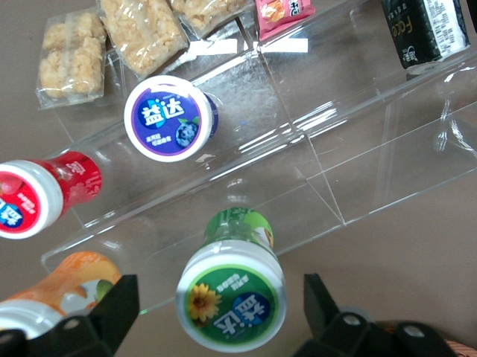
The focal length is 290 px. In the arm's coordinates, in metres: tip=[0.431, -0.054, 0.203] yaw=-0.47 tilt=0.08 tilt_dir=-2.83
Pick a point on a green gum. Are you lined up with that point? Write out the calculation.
Green gum: pixel (230, 295)
Spot straight below the gripper: (223, 277)
Gap right in the image: about 0.005 m
Gap up in the image: about 0.000 m
Image right, in the arm's axes = (cos(yaw), sin(yaw)) = (cos(-0.47), sin(-0.47)) = (0.892, -0.453)
Image up, in the arm's axes = (-sin(yaw), cos(yaw)) = (0.453, 0.892)
Move = gap right * image right + gap up * image up = 0.005 * (0.892, -0.453) + 0.000 * (0.453, 0.892) = (0.004, -0.002) m
Goal = tip + move = (0.431, -0.054) + (0.004, -0.002) = (0.435, -0.056) m
Length of the move = sqrt(0.004^2 + (-0.002)^2) = 0.004 m
Lined up (within 0.02 m)? 0.004 < 0.02, so yes
